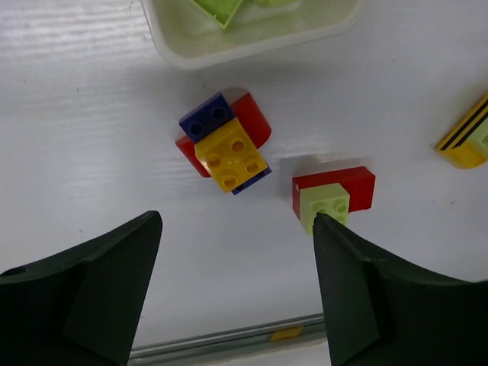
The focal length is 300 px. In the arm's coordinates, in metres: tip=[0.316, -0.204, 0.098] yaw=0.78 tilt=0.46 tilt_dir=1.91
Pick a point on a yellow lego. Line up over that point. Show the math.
Yellow lego: pixel (227, 152)
Going straight down, the gripper lands at: (222, 187)
Offset right in the picture ≈ 0.005 m
Offset up in the picture ≈ 0.021 m
Picture right, in the arm's axes = (cos(yaw), sin(yaw)) = (cos(0.78), sin(0.78)) = (0.711, 0.703)
Picture up, in the arm's axes = (-sin(yaw), cos(yaw)) = (-0.703, 0.711)
Move = offset right × picture right + offset up × picture up = 0.005 × (0.711, 0.703) + 0.021 × (-0.703, 0.711) = (-0.011, 0.018) m
Goal = tip + move = (0.316, -0.204) + (-0.011, 0.018) = (0.305, -0.186) m
Length of the move = √((-0.011)² + 0.018²) = 0.021 m
Lined up already (within 0.02 m)? 0.021 ≥ 0.02, so no
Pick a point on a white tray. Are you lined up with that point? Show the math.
White tray: pixel (187, 38)
Going straight down, the gripper lands at: (222, 187)
Offset right in the picture ≈ -0.013 m
Offset up in the picture ≈ 0.081 m
Picture right, in the arm's axes = (cos(yaw), sin(yaw)) = (cos(0.78), sin(0.78)) = (0.711, 0.703)
Picture up, in the arm's axes = (-sin(yaw), cos(yaw)) = (-0.703, 0.711)
Move = offset right × picture right + offset up × picture up = -0.013 × (0.711, 0.703) + 0.081 × (-0.703, 0.711) = (-0.066, 0.048) m
Goal = tip + move = (0.316, -0.204) + (-0.066, 0.048) = (0.250, -0.156) m
Length of the move = √((-0.066)² + 0.048²) = 0.082 m
Lined up (within 0.02 m)? 0.082 ≥ 0.02, so no
